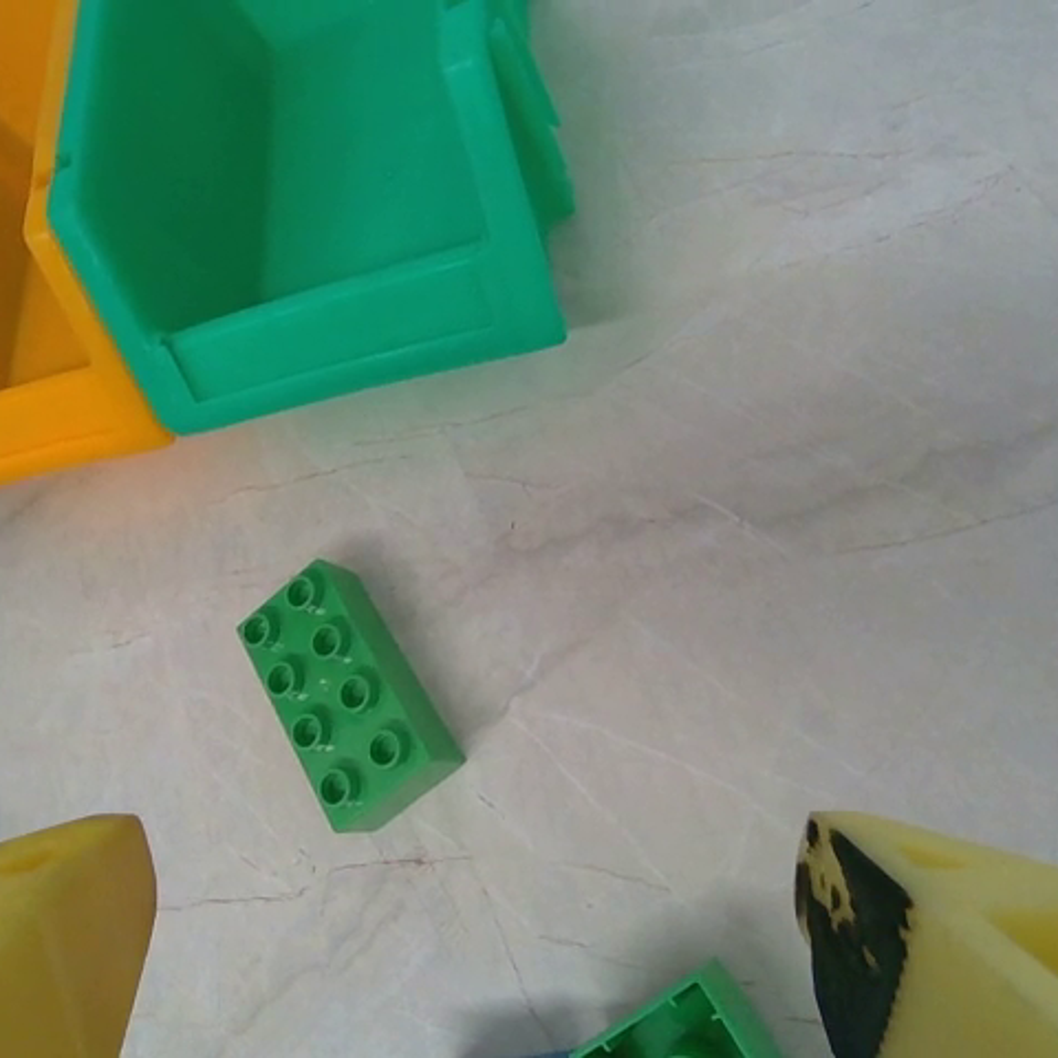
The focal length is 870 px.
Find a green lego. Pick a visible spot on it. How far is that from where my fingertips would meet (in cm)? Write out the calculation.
Where the fingertips would meet: at (473, 858), depth ≈ 9.3 cm
Green lego: at (369, 737), depth ≈ 20.7 cm
Forward = object depth - fingertip depth = 20.7 - 9.3 = 11.4 cm
Right of the fingertips ≈ -2.3 cm
Down from the fingertips ≈ 1.4 cm
Total distance = √(forward² + right² + down²) = √(11.4² + (-2.3)² + 1.4²) = 11.7 cm
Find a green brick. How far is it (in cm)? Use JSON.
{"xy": [702, 1019], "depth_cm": 16.6}
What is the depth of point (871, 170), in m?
0.21
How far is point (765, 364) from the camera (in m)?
0.21
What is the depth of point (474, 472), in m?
0.24
